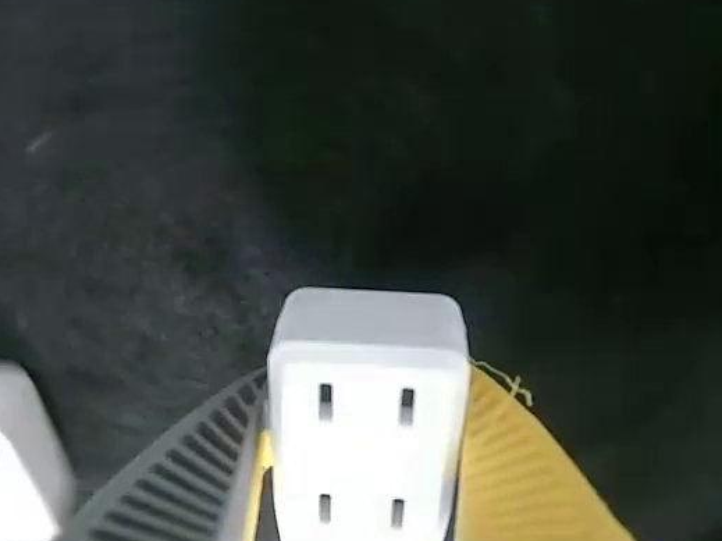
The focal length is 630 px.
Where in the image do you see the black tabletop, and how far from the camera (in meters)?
[533,127], 0.117 meters

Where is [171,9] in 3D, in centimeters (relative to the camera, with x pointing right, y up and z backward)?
(-2.9, 4.0, -9.7)

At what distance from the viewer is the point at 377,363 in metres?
0.10

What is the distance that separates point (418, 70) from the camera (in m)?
0.11

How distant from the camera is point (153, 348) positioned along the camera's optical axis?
14.4cm

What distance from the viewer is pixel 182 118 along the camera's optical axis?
0.11 metres

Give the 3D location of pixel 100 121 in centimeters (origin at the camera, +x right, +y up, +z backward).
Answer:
(-4.4, 2.5, -10.7)

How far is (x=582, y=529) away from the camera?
8.5cm

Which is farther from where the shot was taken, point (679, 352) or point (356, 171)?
point (679, 352)

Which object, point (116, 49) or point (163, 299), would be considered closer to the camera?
point (116, 49)

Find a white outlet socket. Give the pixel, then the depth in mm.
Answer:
[367,440], 110 mm

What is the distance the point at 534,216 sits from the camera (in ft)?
0.43

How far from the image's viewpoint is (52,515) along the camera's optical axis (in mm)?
160

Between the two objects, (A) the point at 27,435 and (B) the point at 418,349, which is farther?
(A) the point at 27,435

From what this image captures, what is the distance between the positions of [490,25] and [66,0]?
65 mm

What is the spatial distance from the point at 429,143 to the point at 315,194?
23 mm

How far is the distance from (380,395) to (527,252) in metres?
0.05

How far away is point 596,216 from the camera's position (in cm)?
13.2

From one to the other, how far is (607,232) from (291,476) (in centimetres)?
8.1
